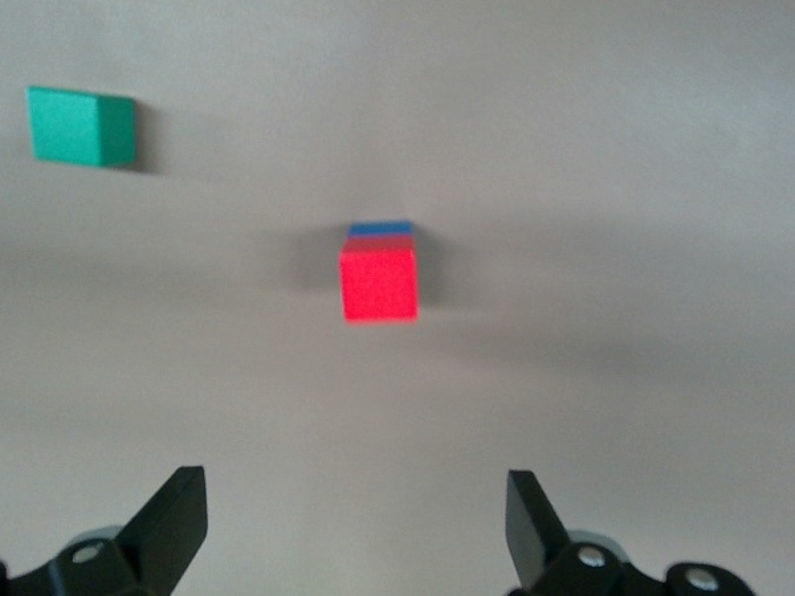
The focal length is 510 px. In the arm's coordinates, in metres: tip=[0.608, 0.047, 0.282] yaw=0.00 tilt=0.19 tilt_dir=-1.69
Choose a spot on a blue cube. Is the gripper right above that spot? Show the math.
Blue cube: pixel (380, 227)
Where the gripper would land: (382, 301)
Error right in the picture ≈ -0.003 m
Error up in the picture ≈ 0.035 m
Picture right, in the arm's axes = (cos(yaw), sin(yaw)) = (cos(0.00), sin(0.00)) = (1.000, 0.000)
Picture up, in the arm's axes = (-sin(yaw), cos(yaw)) = (0.000, 1.000)
Move = error right * picture right + error up * picture up = -0.003 * (1.000, 0.000) + 0.035 * (0.000, 1.000) = (-0.003, 0.035) m
Target = tip + move = (0.608, 0.047) + (-0.003, 0.035) = (0.605, 0.082) m
Distance to move = sqrt((-0.003)^2 + 0.035^2) = 0.035 m
Lined up (within 0.02 m)? 0.035 >= 0.02, so no
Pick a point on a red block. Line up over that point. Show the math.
Red block: pixel (380, 281)
Where the gripper would land: (382, 301)
Error right in the picture ≈ 0.000 m
Error up in the picture ≈ 0.014 m
Picture right, in the arm's axes = (cos(yaw), sin(yaw)) = (cos(0.00), sin(0.00)) = (1.000, 0.000)
Picture up, in the arm's axes = (-sin(yaw), cos(yaw)) = (0.000, 1.000)
Move = error right * picture right + error up * picture up = 0.000 * (1.000, 0.000) + 0.014 * (0.000, 1.000) = (0.000, 0.014) m
Target = tip + move = (0.608, 0.047) + (0.000, 0.014) = (0.608, 0.061) m
Distance to move = sqrt(0.000^2 + 0.014^2) = 0.014 m
Lined up to begin with (within 0.02 m)? 0.014 < 0.02, so yes
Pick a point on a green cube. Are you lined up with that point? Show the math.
Green cube: pixel (81, 125)
Where the gripper would land: (382, 301)
Error right in the picture ≈ -0.205 m
Error up in the picture ≈ 0.115 m
Picture right, in the arm's axes = (cos(yaw), sin(yaw)) = (cos(0.00), sin(0.00)) = (1.000, 0.000)
Picture up, in the arm's axes = (-sin(yaw), cos(yaw)) = (0.000, 1.000)
Move = error right * picture right + error up * picture up = -0.205 * (1.000, 0.000) + 0.115 * (0.000, 1.000) = (-0.205, 0.115) m
Target = tip + move = (0.608, 0.047) + (-0.205, 0.115) = (0.403, 0.162) m
Distance to move = sqrt((-0.205)^2 + 0.115^2) = 0.235 m
Lined up (within 0.02 m)? 0.235 >= 0.02, so no
